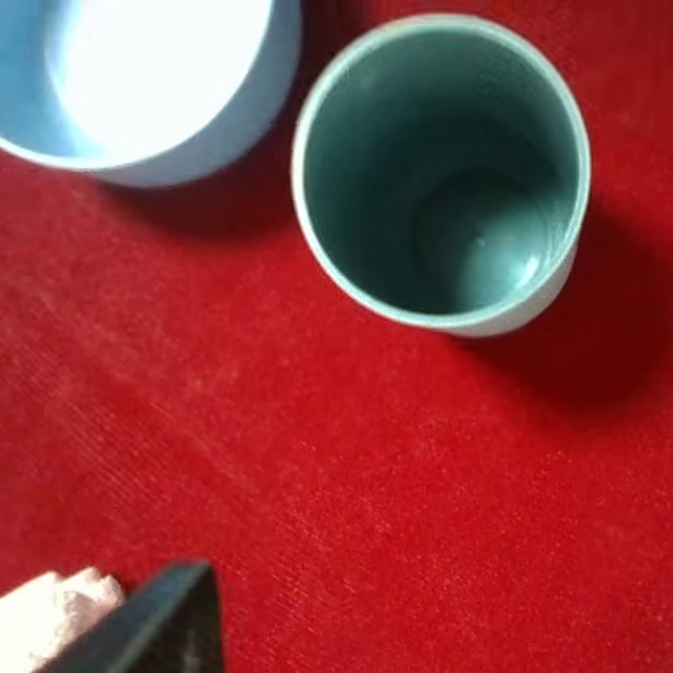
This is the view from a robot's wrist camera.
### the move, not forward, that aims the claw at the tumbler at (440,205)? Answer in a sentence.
You'd go 0.6 inches to the left and 0.3 inches up.

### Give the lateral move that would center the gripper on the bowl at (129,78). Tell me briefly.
Close to 4.8 inches to the left.

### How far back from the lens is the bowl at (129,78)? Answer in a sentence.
I'd say 13.0 inches.

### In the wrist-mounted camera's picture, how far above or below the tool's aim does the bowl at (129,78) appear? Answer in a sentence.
It's 1.7 inches up.

